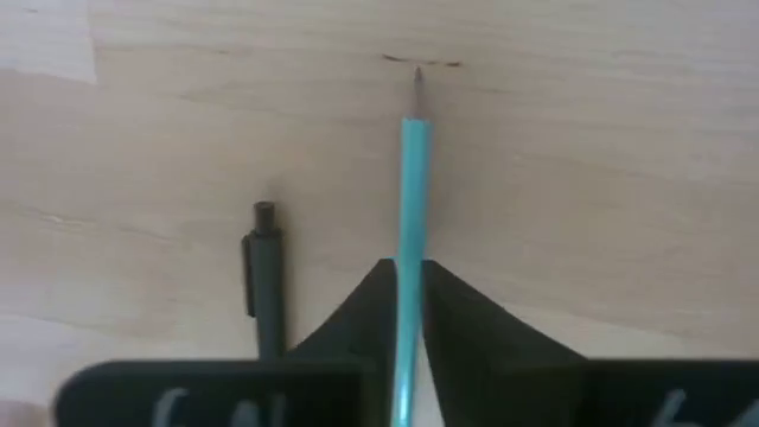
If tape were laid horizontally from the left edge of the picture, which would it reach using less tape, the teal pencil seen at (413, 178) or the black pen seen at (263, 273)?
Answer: the black pen
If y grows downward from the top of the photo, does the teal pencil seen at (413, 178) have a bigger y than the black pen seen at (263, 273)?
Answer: no
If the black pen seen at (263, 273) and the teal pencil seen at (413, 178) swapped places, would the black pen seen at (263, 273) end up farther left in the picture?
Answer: no
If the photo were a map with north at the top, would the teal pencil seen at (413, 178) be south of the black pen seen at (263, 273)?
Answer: no
